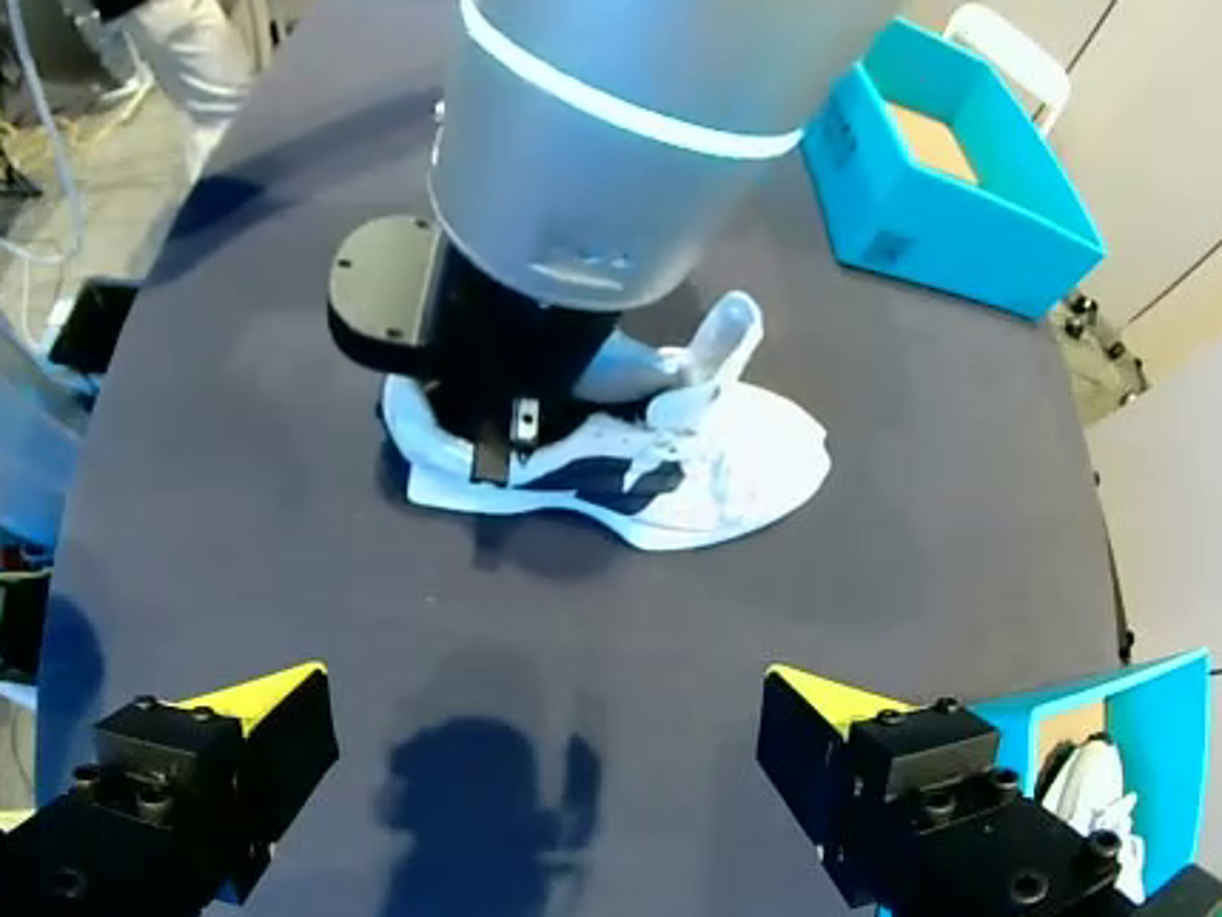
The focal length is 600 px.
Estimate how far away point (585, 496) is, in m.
0.363
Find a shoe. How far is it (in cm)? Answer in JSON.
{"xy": [722, 457], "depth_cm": 35.1}
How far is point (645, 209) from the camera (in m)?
0.137
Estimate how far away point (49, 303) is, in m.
1.288
